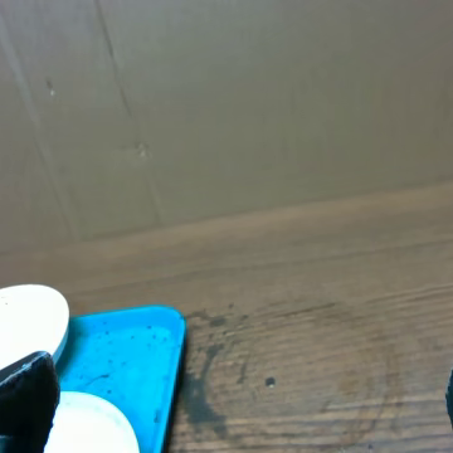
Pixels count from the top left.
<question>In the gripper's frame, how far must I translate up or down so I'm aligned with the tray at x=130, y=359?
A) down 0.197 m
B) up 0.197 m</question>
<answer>A</answer>
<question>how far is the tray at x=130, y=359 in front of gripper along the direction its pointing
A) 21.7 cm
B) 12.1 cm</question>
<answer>A</answer>
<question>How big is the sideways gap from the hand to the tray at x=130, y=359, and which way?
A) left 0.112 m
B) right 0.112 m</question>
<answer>A</answer>
